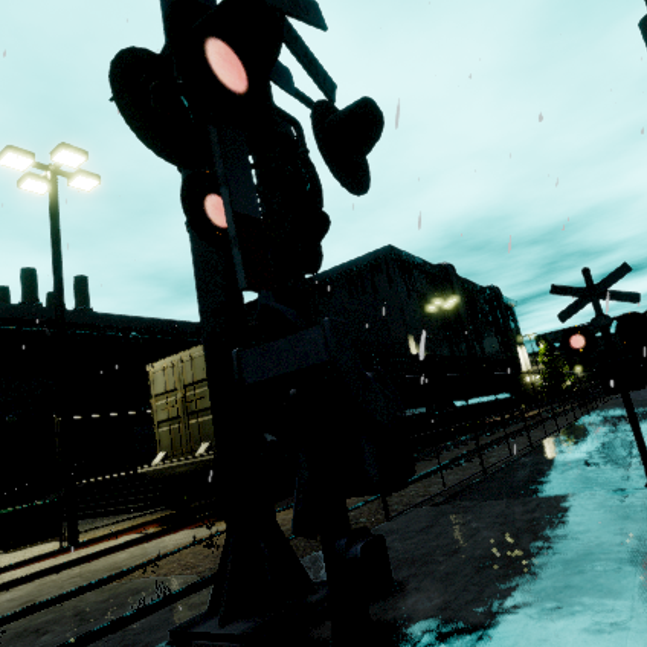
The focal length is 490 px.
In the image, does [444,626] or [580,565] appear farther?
[580,565]

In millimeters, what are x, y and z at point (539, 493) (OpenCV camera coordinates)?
(3517, 2745, 7778)

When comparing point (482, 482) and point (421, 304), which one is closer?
point (482, 482)

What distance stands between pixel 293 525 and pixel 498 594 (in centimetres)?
171

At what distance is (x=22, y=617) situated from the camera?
232 inches

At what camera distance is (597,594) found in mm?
3189

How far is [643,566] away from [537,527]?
1.67 m

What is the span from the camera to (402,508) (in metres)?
7.70

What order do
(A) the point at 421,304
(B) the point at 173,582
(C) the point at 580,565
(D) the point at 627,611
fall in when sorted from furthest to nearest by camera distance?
(A) the point at 421,304 > (B) the point at 173,582 > (C) the point at 580,565 > (D) the point at 627,611

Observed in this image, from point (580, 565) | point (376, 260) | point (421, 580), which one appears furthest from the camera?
point (376, 260)

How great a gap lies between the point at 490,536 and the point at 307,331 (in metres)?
3.75

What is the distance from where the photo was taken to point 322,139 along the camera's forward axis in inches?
136

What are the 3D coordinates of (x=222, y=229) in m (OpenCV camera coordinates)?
(-0.82, -0.77, 4.03)

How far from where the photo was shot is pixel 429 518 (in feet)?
21.9

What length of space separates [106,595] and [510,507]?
5.14 metres

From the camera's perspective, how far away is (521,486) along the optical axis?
8.58m

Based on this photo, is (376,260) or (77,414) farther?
(376,260)

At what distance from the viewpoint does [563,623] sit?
290 centimetres

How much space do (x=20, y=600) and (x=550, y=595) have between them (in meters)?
6.95

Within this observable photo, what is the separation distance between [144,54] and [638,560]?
4890mm

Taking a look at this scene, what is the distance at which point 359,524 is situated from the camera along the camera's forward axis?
23.1 ft

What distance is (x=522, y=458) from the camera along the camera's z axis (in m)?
12.1

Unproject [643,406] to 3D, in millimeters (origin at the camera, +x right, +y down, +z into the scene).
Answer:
(17089, 4404, 25189)
